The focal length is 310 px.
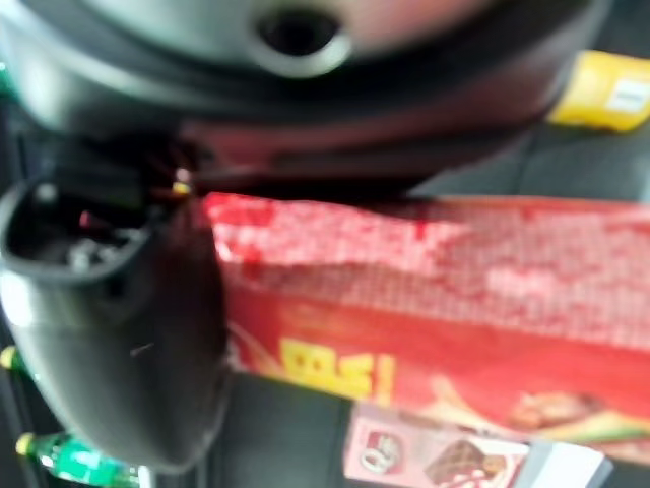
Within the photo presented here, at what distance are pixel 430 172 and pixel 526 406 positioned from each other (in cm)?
6.0

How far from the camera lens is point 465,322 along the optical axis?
7.0cm

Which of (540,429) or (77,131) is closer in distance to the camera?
(77,131)

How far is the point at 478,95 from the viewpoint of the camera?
4.7 cm

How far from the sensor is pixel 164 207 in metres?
0.06

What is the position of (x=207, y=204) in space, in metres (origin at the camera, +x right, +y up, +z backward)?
(-0.033, 0.014, -0.087)

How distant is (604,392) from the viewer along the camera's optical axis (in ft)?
0.23

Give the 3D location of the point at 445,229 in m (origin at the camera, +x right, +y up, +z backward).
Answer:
(0.031, 0.006, -0.079)

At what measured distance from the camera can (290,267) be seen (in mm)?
82

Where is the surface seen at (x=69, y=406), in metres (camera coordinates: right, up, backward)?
(-0.049, -0.029, -0.059)

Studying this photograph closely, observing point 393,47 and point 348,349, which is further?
point 348,349

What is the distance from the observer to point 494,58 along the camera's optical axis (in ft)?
0.14

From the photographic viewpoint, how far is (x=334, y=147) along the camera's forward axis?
0.05 metres

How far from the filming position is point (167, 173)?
58mm

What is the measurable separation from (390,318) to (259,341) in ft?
0.12

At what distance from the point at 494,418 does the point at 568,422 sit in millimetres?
17

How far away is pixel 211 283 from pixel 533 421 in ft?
0.28

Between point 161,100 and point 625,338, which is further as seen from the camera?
point 625,338

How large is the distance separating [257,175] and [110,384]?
4.8 cm

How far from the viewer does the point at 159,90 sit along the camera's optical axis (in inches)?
1.68
